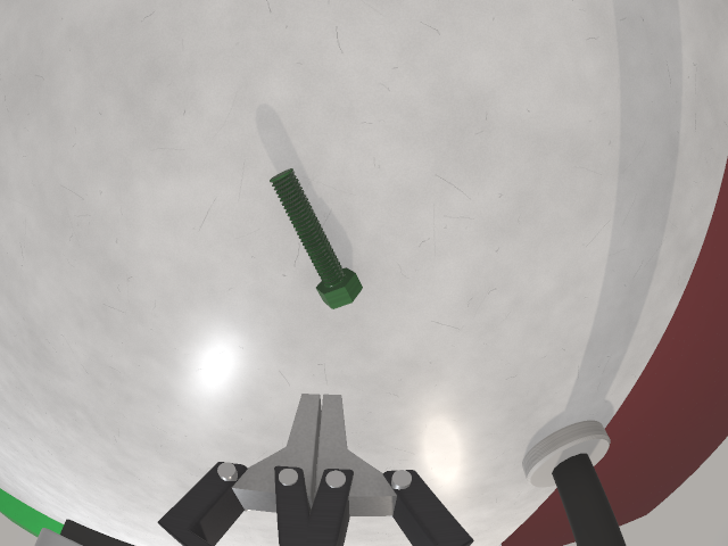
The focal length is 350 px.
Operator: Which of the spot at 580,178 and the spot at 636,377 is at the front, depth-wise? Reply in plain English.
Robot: The nearer one is the spot at 580,178.
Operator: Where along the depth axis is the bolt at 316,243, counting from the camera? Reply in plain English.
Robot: Maybe 15.7 centimeters.
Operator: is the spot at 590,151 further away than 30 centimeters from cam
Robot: No.
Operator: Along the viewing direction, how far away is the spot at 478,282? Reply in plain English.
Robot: 18.4 centimeters or so.
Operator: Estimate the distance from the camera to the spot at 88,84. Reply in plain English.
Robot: It's roughly 12.5 centimeters from the lens.
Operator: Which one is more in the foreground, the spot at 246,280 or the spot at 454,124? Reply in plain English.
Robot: The spot at 454,124 is the nearer one.
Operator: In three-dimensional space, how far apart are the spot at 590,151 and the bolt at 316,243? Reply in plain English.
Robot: roughly 14.6 centimeters
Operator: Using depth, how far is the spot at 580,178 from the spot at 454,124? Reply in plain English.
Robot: Looks like 7.4 centimeters.
